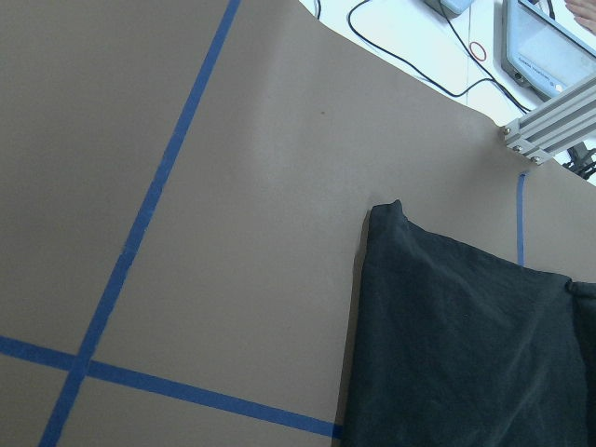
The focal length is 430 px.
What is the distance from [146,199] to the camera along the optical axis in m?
0.332

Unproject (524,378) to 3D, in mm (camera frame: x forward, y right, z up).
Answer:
(426, 223, -150)

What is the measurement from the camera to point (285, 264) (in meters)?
0.365

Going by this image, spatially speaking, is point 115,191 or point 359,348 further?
point 359,348

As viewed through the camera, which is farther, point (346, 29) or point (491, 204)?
point (346, 29)

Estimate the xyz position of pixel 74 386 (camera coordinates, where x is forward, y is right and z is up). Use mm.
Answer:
(272, -141, -101)

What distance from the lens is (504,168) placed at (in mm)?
541

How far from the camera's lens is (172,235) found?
33.2 cm

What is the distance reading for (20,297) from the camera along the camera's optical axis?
10.84 inches

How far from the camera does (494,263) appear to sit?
0.476 metres

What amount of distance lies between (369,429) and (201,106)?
0.303 metres

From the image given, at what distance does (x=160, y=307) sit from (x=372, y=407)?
184 mm

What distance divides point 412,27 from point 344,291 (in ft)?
1.821

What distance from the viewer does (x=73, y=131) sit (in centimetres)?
32.5

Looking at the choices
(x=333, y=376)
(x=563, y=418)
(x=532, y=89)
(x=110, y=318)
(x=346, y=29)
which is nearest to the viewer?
(x=110, y=318)

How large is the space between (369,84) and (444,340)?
0.283 metres

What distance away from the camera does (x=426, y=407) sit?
368 mm

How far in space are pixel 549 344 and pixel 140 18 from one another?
0.526 meters

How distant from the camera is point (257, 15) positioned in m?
0.444

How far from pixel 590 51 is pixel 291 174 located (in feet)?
2.958

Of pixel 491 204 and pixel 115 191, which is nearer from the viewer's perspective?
pixel 115 191

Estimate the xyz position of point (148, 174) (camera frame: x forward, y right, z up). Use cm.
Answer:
(33.9, -11.7, 4.0)

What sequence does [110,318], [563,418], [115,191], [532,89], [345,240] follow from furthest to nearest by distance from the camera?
[532,89], [563,418], [345,240], [115,191], [110,318]
